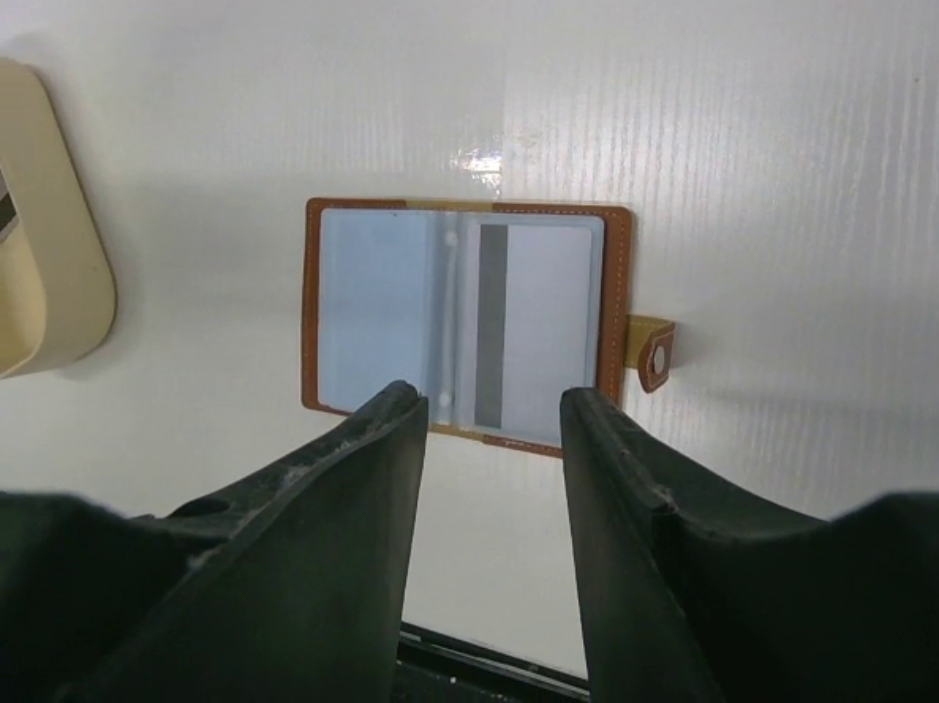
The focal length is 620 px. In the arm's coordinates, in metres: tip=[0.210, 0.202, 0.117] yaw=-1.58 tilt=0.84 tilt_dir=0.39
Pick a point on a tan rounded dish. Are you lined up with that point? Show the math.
Tan rounded dish: at (57, 293)
Where the gripper would land, going straight down: (604, 338)
Error right in the image ≈ -0.286 m
Error up in the image ≈ 0.010 m
Image right, in the arm's axes = (cos(yaw), sin(yaw)) = (cos(-1.58), sin(-1.58)) = (-0.009, -1.000)
Image up, in the arm's axes = (-sin(yaw), cos(yaw)) = (1.000, -0.009)
Move = error right · image right + error up · image up = -0.286 · (-0.009, -1.000) + 0.010 · (1.000, -0.009) = (0.013, 0.286) m
New position = tip + move = (0.210, 0.202) + (0.013, 0.286) = (0.223, 0.488) m
Length of the move = √(0.013² + 0.286²) = 0.286 m
Lined up (within 0.02 m)? 0.286 ≥ 0.02, so no
